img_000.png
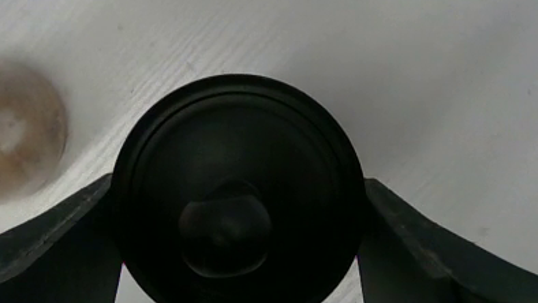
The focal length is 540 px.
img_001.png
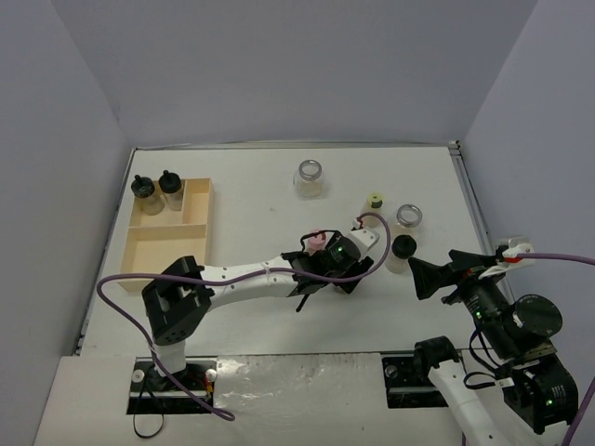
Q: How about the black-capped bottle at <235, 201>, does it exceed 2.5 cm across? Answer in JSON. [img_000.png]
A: {"answer": true}
